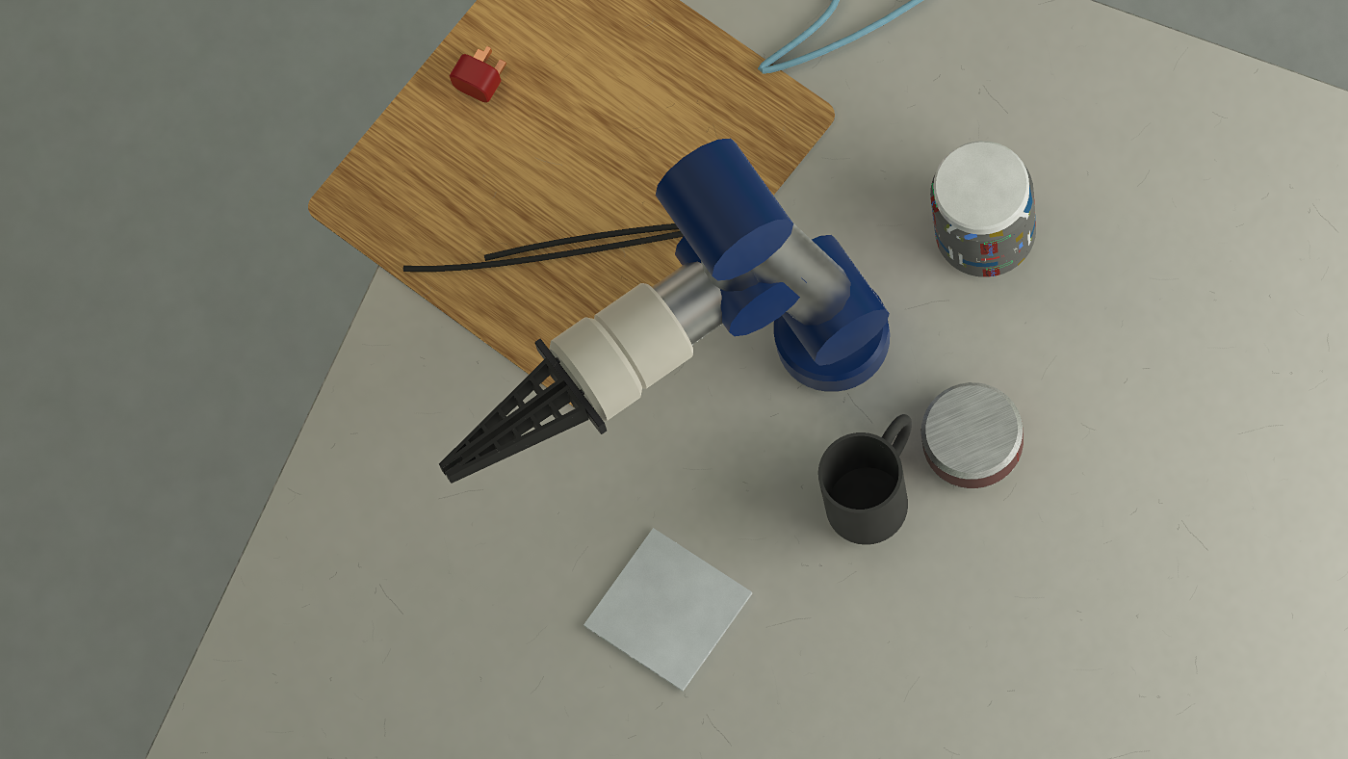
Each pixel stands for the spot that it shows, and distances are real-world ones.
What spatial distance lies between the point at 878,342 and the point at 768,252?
36.1 centimetres

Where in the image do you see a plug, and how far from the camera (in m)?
[477,75], 3.903 m

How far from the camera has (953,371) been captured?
3.812 metres

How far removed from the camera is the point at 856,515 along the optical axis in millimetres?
3693

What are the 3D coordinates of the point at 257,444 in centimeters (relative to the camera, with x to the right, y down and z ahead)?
(-44.9, 7.0, 484.5)

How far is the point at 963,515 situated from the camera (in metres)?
3.770

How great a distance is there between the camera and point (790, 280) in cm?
356.5

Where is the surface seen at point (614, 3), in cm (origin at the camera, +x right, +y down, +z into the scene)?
(-5.2, -33.0, 394.9)

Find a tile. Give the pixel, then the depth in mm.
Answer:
[667, 609], 3764 mm

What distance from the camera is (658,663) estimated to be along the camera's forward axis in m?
3.750

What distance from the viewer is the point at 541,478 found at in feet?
12.525

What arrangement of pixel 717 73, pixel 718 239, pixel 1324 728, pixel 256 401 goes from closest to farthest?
1. pixel 718 239
2. pixel 1324 728
3. pixel 717 73
4. pixel 256 401

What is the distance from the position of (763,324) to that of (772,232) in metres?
0.208

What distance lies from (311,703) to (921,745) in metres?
0.514

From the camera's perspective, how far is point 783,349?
3797mm

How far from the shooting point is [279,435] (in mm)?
4846

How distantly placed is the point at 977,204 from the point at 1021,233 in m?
0.055

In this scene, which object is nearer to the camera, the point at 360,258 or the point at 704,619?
the point at 704,619
